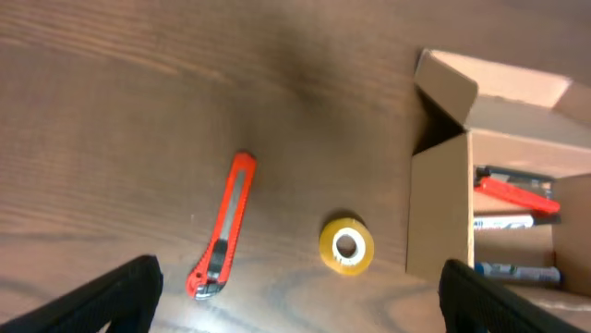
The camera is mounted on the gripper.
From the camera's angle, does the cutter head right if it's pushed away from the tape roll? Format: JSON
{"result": "no"}

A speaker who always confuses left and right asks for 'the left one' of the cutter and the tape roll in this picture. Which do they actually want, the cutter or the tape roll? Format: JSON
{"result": "the tape roll"}

